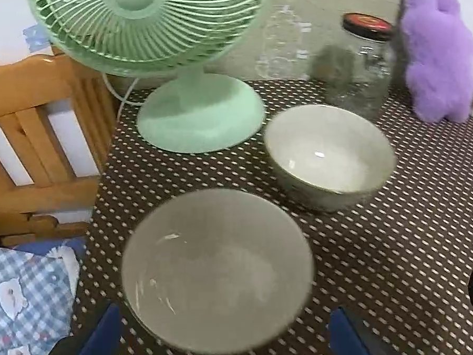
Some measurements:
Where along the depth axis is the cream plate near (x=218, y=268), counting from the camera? around 9.7in
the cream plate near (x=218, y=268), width around 4.9in
